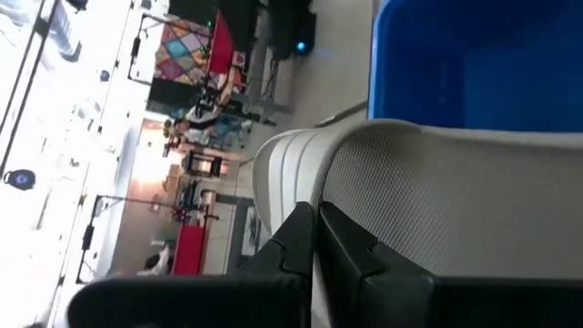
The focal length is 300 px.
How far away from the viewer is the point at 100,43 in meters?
3.66

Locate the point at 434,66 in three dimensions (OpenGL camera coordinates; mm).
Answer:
(247, 175, -515)

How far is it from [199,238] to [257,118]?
68.80 inches

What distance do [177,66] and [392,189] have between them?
12.980ft

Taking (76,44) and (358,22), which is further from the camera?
(76,44)

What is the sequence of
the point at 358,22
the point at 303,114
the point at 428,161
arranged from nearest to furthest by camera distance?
the point at 428,161 < the point at 358,22 < the point at 303,114

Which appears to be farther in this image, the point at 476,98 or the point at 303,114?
the point at 303,114

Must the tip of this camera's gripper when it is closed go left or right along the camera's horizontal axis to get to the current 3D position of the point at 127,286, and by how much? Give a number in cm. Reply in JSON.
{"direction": "left", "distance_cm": 3.0}

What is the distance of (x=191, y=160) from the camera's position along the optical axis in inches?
165.48

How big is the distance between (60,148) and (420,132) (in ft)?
14.26

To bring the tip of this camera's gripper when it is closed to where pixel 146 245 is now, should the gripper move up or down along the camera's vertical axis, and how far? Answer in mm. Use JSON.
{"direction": "down", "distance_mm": 987}

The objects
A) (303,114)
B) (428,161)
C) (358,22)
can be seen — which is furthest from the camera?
(303,114)

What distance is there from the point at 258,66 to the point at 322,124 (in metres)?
1.23

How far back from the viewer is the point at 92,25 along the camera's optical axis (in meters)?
3.58

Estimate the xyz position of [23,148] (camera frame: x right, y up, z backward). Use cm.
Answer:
(-283.8, 19.7, -306.7)

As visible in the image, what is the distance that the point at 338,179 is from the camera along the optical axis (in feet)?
0.41

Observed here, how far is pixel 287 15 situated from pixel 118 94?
92.51 inches

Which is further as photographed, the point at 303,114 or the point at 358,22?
the point at 303,114

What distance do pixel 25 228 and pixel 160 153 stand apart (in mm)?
1615

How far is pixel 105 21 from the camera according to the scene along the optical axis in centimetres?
366.0

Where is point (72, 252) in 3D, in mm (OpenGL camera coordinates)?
(-2615, -1019, -3456)

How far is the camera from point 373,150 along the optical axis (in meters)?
0.12

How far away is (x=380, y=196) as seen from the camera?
0.13 metres

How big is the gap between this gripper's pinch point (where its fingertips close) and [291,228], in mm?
30

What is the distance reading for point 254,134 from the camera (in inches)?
178.54

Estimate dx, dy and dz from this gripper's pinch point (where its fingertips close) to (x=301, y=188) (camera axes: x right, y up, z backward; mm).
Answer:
(-7, 11, -3)

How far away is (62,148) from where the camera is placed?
137.04 inches
